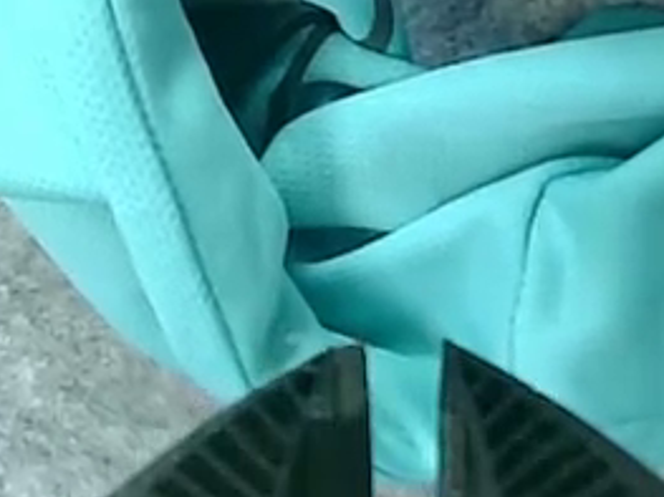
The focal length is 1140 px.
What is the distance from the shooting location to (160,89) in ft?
0.475

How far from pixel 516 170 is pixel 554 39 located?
37 mm

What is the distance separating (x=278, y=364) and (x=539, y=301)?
0.128 feet

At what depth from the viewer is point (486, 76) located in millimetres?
166

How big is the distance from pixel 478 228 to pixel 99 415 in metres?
0.100

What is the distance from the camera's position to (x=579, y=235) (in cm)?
16.3

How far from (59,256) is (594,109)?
8.7 centimetres

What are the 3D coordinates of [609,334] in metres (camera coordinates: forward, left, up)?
(0.164, -0.041, -0.013)

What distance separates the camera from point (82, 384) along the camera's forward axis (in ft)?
0.764

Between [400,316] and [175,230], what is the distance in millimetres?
48

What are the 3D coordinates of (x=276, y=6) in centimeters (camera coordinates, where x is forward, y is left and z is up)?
(16.4, 0.8, 3.5)

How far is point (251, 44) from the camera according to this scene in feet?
0.565

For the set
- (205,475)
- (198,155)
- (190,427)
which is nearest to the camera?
(205,475)

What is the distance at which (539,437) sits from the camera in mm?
114

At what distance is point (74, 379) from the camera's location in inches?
9.17

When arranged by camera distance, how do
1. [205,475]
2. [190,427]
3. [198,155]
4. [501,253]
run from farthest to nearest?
[190,427], [501,253], [198,155], [205,475]

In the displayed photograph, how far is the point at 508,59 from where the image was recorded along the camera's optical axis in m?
0.167

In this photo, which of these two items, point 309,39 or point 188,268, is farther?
point 309,39

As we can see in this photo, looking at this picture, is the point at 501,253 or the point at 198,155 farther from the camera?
the point at 501,253

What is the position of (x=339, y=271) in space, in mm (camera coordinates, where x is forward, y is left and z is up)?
(180, -1, -4)

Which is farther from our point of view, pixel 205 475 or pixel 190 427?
pixel 190 427

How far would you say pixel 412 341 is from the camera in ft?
0.602
